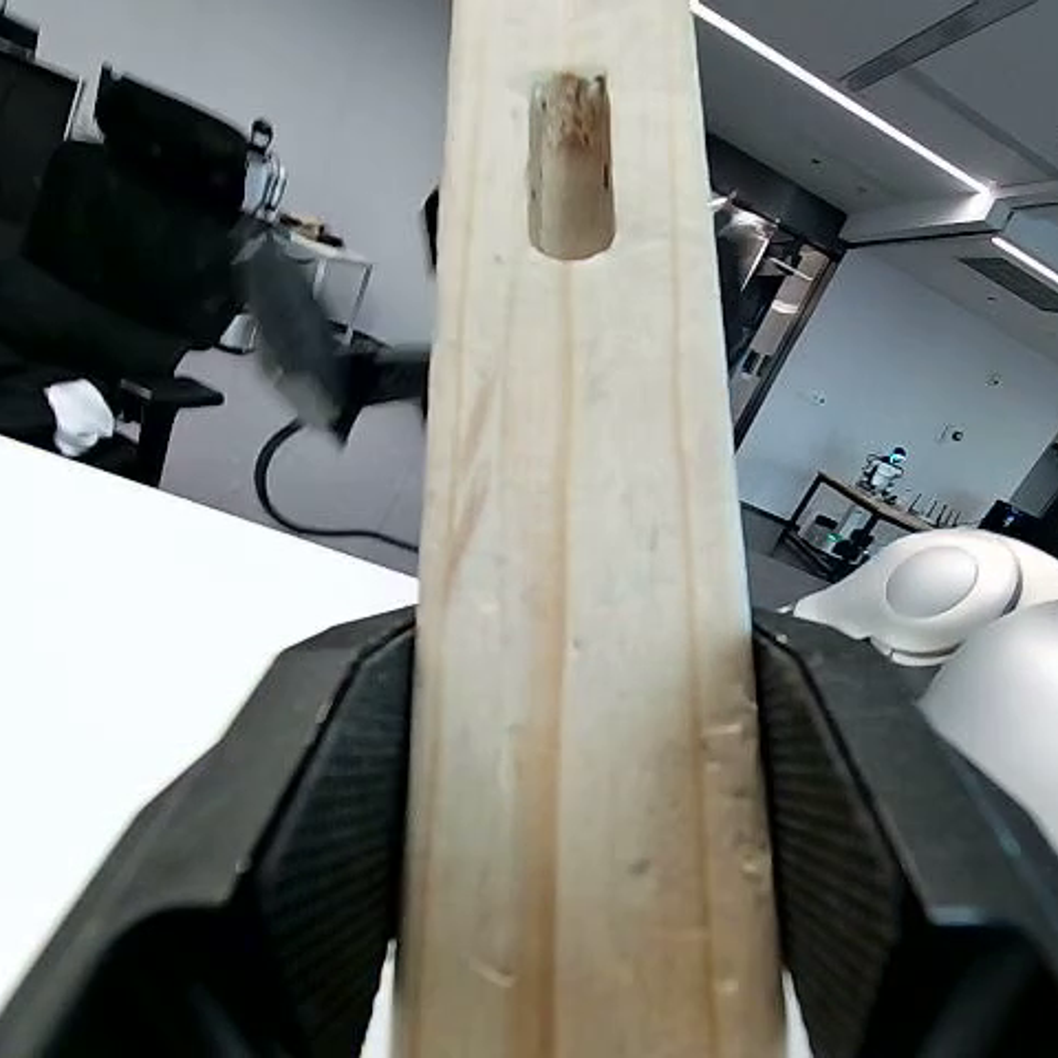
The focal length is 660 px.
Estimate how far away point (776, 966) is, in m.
0.070
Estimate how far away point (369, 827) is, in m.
0.070
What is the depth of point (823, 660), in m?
0.072
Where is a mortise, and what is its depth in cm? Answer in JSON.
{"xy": [569, 115], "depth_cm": 10.7}
